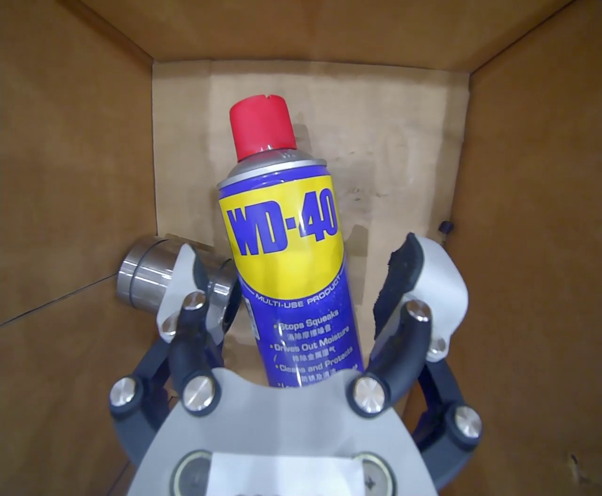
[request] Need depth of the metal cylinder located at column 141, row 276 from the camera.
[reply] ~5.5 inches.
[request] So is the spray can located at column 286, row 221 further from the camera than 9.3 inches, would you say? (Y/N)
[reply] N.
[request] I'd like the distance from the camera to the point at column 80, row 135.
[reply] ~4.3 inches.
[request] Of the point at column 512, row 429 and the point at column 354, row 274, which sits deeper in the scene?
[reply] The point at column 354, row 274.
